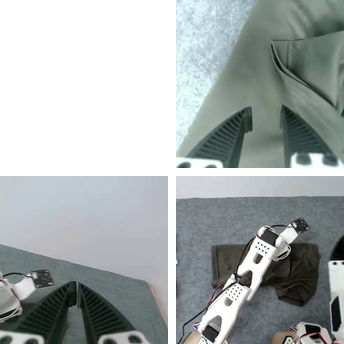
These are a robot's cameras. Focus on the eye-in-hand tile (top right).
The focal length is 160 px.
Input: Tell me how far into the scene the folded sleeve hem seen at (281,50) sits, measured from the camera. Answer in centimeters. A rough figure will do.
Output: The folded sleeve hem seen at (281,50) sits about 15 cm away.
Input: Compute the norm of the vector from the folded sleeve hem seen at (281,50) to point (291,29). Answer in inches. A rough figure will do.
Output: About 1 in apart.
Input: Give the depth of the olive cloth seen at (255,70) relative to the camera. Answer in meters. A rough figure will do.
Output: I'd estimate 0.17 m.
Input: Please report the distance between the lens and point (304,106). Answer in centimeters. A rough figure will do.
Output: Around 14 cm.
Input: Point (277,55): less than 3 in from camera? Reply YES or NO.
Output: NO
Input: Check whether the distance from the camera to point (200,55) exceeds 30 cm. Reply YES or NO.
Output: NO
